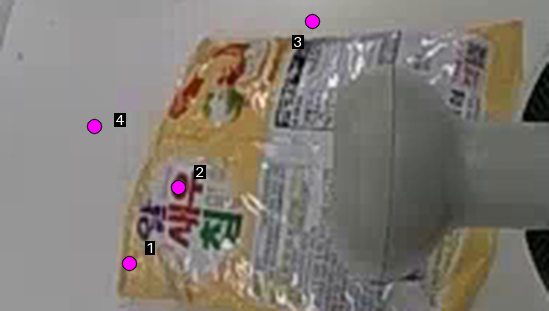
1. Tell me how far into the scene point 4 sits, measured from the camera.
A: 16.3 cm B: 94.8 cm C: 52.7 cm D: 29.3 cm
C
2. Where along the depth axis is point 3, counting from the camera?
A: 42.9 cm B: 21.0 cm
A
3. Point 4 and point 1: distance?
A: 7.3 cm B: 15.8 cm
B
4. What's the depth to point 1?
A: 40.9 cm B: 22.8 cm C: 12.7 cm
A
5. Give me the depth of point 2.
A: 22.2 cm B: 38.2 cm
B
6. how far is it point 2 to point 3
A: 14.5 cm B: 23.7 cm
A
